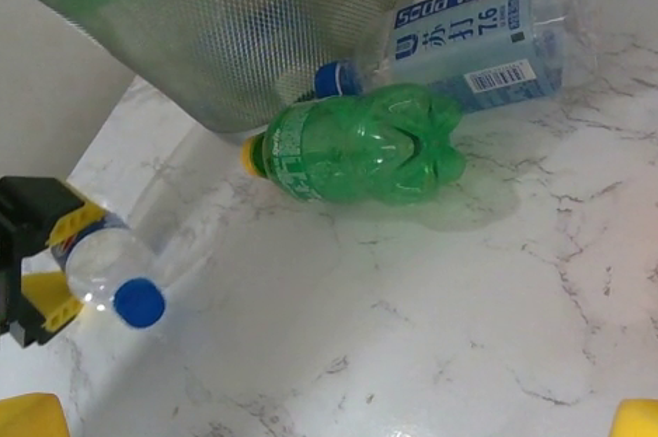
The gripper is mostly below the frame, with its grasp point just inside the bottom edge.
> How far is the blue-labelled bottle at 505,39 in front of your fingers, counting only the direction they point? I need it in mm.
201mm
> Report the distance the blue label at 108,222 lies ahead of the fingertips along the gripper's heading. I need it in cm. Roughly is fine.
29cm
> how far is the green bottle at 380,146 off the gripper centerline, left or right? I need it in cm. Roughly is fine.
2cm right
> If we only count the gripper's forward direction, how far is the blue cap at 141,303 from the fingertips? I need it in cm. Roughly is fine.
23cm
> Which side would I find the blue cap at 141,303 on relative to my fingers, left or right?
left
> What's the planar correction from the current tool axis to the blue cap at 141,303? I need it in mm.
128mm left, 129mm down
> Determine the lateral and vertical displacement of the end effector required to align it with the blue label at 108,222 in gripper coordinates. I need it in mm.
166mm left, 99mm down
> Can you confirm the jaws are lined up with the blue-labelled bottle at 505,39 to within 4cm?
no
